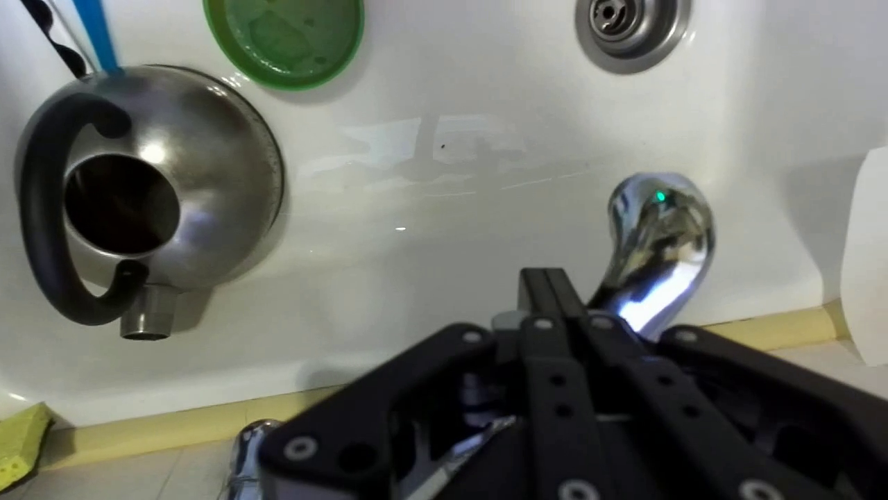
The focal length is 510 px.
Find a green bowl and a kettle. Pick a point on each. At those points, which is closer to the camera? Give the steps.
Green bowl: pixel (288, 40), depth ≈ 42.1 cm
Kettle: pixel (149, 165), depth ≈ 35.1 cm
Depths: 35.1 < 42.1
Closer to the camera: kettle
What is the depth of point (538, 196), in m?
0.53
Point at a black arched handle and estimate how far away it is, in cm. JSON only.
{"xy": [78, 110], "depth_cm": 28.9}
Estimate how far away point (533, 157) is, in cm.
50.9
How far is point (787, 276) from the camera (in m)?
0.44
